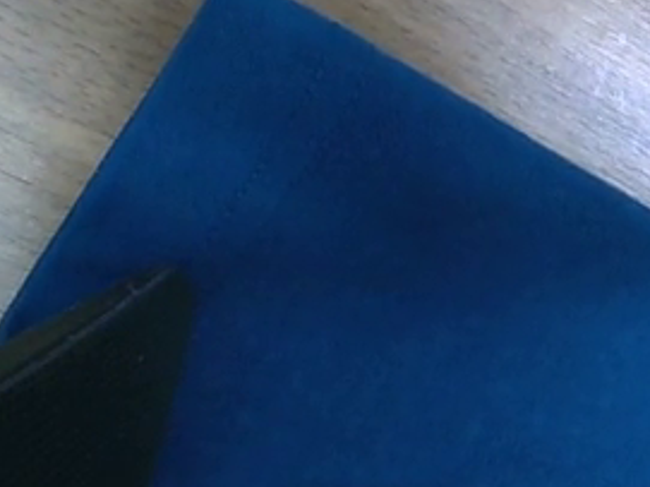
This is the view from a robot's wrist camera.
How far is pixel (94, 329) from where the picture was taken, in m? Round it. Its depth is about 0.12 metres.
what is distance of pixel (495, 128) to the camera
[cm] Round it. It's about 15 centimetres away.
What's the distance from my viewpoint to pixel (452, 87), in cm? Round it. Estimated at 16 centimetres.
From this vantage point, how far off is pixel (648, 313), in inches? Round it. Around 7 inches.
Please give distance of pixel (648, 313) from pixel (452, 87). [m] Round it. approx 0.06 metres
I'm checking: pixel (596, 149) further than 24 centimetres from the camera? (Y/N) N.
